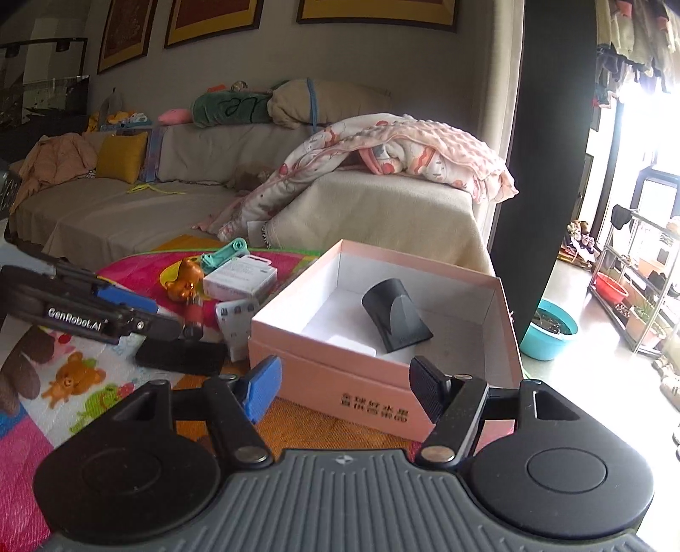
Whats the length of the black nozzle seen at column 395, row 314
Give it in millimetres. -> 73 mm
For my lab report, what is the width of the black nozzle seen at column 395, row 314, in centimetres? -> 4.5 cm
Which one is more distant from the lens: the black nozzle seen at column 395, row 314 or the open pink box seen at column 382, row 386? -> the black nozzle
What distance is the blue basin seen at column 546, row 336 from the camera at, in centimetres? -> 107.9 cm
